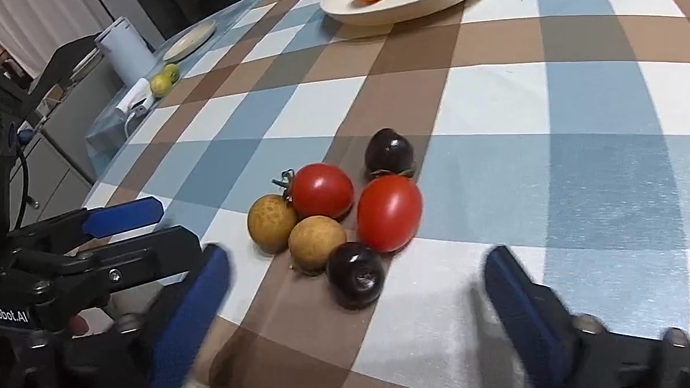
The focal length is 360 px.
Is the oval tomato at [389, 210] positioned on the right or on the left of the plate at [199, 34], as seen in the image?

Right

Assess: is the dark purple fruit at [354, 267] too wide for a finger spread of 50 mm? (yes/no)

No

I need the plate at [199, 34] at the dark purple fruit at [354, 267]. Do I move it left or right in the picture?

Right

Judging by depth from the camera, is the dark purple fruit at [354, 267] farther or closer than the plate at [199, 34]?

Closer

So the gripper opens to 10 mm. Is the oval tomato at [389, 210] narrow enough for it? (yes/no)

No

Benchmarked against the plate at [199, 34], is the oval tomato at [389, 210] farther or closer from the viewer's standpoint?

Closer

